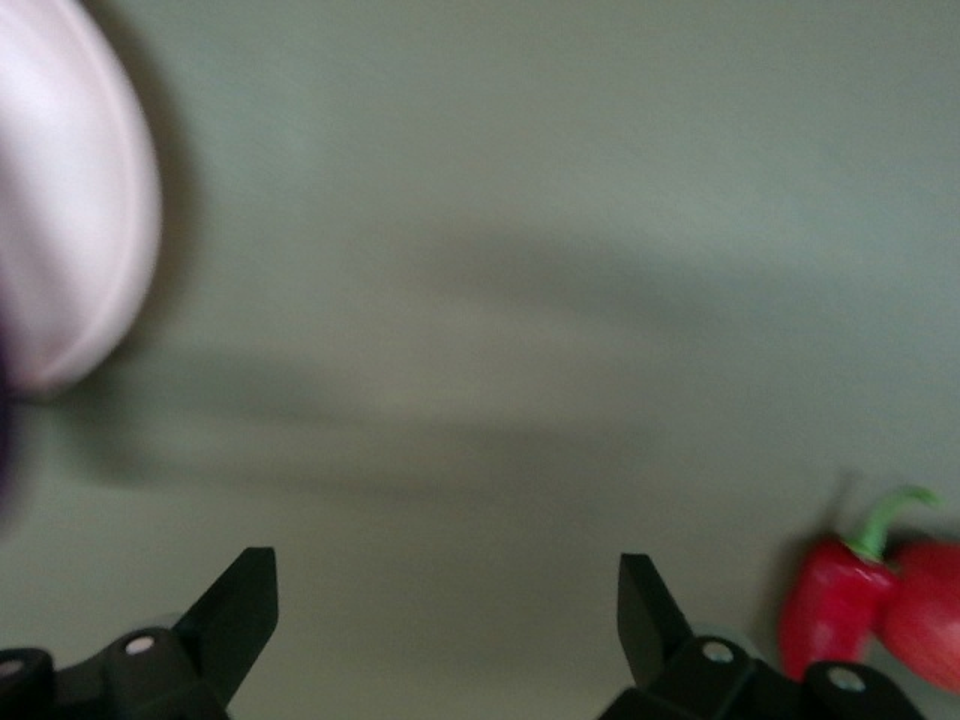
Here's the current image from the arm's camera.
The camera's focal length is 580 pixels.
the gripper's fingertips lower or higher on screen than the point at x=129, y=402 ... lower
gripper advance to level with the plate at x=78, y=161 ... 8 centimetres
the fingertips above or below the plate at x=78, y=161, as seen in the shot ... below
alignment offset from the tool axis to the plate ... left by 15 centimetres, then up by 14 centimetres
